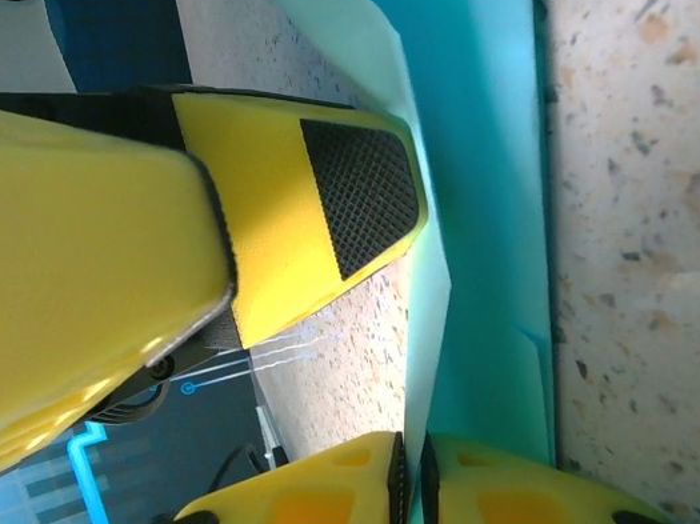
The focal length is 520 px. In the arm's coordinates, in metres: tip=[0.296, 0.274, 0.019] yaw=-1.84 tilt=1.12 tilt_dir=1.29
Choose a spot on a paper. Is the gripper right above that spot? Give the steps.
Paper: at (491, 138)
Where the gripper would land: (468, 436)
Gap right in the image: about -0.001 m
Gap up in the image: about 0.055 m
Image right, in the arm's axes = (cos(yaw), sin(yaw)) = (cos(-1.84), sin(-1.84)) = (-0.266, -0.964)
Image up, in the arm's axes = (-sin(yaw), cos(yaw)) = (0.964, -0.266)
Move = gap right * image right + gap up * image up = -0.001 * (-0.266, -0.964) + 0.055 * (0.964, -0.266) = (0.053, -0.014) m
Goal = tip + move = (0.296, 0.274) + (0.053, -0.014) = (0.349, 0.260) m
Length of the move = sqrt(0.053^2 + (-0.014)^2) = 0.055 m
Lined up (within 0.02 m)? 0.055 >= 0.02, so no
